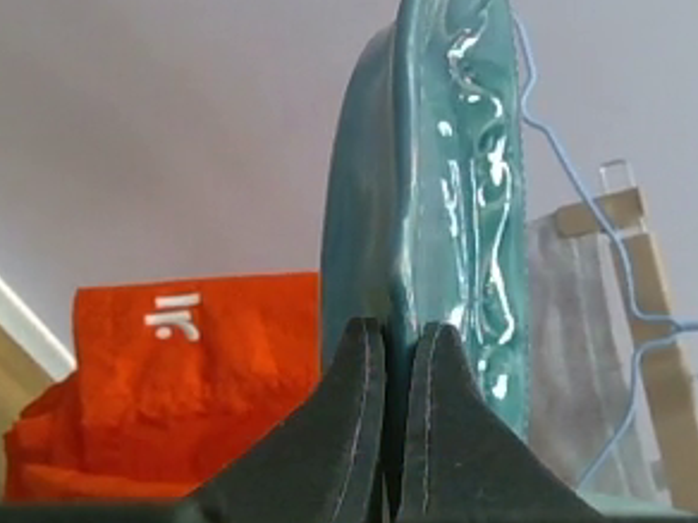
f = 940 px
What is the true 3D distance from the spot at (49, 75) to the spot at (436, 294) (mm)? That's roughly 574 mm.
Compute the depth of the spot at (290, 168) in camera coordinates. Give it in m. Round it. 0.71 m, roughly.
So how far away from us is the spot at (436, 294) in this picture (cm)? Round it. I'd say 14 cm.
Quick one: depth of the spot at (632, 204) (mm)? Approximately 570 mm.
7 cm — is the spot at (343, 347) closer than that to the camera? no
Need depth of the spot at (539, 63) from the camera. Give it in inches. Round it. Somewhere near 25 in.
